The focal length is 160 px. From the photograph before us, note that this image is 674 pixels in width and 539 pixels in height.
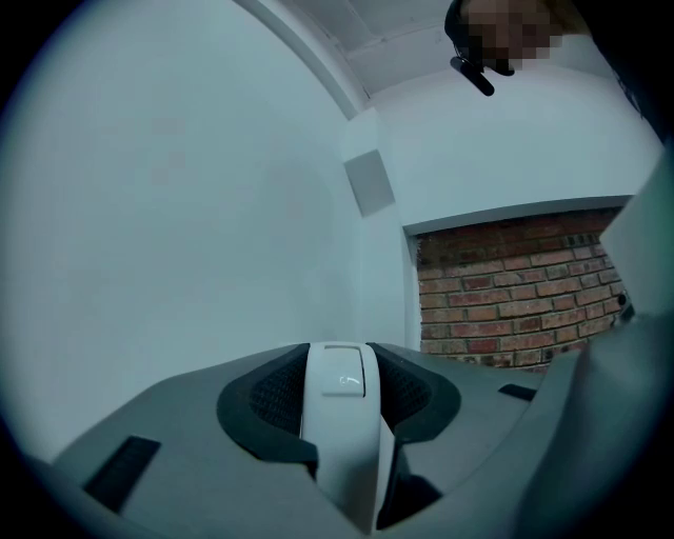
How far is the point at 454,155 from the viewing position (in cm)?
50.3

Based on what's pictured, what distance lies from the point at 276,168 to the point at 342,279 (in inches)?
12.68

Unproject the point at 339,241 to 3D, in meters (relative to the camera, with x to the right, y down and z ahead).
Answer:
(0.011, -0.077, 0.462)

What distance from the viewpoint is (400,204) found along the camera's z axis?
0.578 metres

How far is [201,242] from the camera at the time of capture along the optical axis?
17.4cm

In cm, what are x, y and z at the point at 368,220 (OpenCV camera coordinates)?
(12.5, -18.4, 59.8)

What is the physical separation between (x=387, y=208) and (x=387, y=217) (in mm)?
37

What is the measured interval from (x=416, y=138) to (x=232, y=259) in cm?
97.2

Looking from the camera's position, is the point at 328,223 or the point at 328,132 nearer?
the point at 328,223

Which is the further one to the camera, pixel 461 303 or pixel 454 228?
pixel 454 228

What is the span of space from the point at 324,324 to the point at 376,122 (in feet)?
2.787

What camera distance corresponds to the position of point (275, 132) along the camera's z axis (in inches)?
11.41

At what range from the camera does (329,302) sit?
0.384 metres

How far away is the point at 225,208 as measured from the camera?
20.5 centimetres

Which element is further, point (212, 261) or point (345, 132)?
point (345, 132)

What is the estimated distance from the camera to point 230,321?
0.195 meters

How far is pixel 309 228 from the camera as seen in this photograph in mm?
358

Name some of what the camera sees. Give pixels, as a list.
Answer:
- white handle [343,421]
